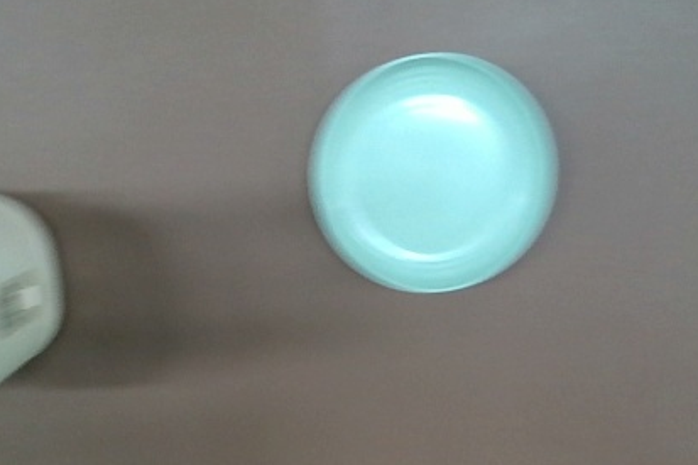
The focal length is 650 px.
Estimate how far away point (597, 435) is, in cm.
64.4
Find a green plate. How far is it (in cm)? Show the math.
Pixel: (433, 154)
Opposite edges: (310, 172), (556, 172)
Apparent size = 556 - 310 = 246 px
Actual size ≈ 20.9 cm
Distance = focal length · actual size / apparent size = 650 · 20.9 / 246 = 55.2 cm
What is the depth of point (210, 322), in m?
0.617
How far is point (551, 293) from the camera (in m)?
0.600
